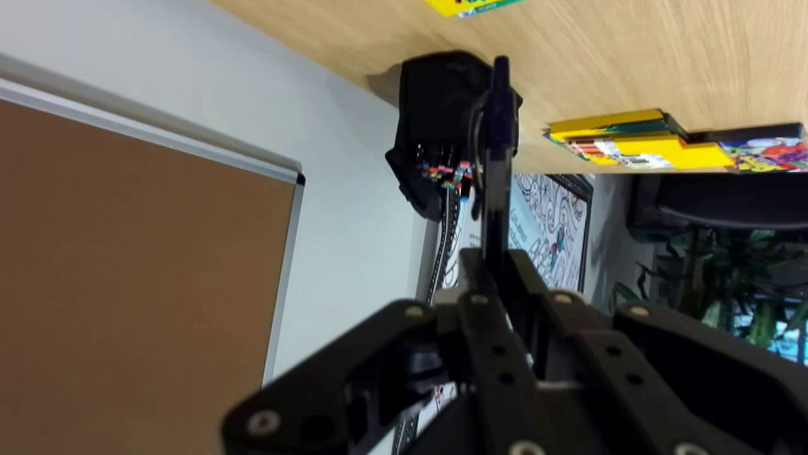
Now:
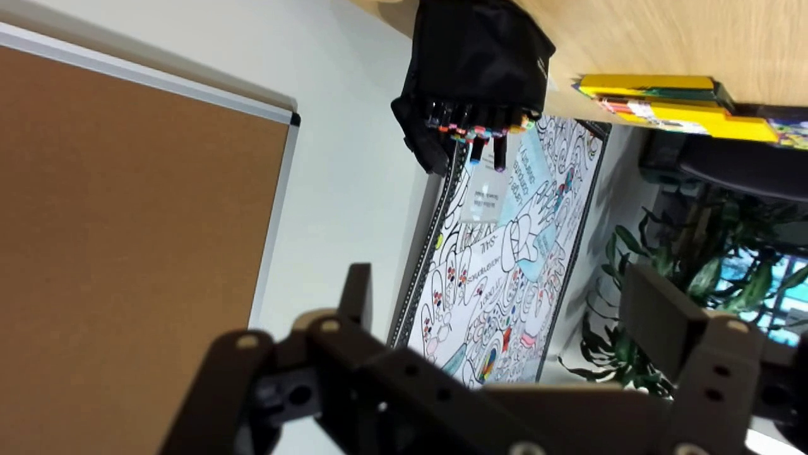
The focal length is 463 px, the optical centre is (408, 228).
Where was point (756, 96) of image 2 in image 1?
[703, 123]
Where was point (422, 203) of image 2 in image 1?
[422, 259]
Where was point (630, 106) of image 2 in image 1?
[597, 145]
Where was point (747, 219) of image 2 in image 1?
[740, 264]
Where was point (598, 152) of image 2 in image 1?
[584, 213]
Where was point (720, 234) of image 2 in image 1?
[718, 282]
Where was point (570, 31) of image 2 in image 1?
[531, 80]
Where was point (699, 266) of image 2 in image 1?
[703, 312]
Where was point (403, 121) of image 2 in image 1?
[397, 169]
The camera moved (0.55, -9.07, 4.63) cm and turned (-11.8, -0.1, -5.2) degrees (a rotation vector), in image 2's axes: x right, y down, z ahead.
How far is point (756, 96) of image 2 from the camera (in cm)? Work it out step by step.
Match in image 1: (703, 123)
Lens distortion: small
With the camera's turn undone = (703, 123) rotated by (11.8, 0.1, 5.2) degrees = (737, 46)
Disparity in y = 46 − 96 = -50 px
Pixels from centre = 46 − 228 = -182 px
Depth = (focal length × move down − pixels from centre × move ahead) ÷ disparity = (463 × (-9.07) − (-182) × 4.63) ÷ (-50) = (-4199.41 − (-842.66)) ÷ (-50) = -3356.75 ÷ (-50) = 67.1 cm
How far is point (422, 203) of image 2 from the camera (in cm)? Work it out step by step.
Match in image 1: (422, 259)
Lens distortion: small
With the camera's turn undone = (422, 259) rotated by (11.8, 0.1, 5.2) degrees = (424, 165)
Disparity in y = 165 − 203 = -38 px
Pixels from centre = 165 − 228 = -63 px
Depth = (focal length × move down − pixels from centre × move ahead) ÷ disparity = (463 × (-9.07) − (-63) × 4.63) ÷ (-38) = (-4199.41 − (-291.69)) ÷ (-38) = -3907.72 ÷ (-38) = 102.8 cm
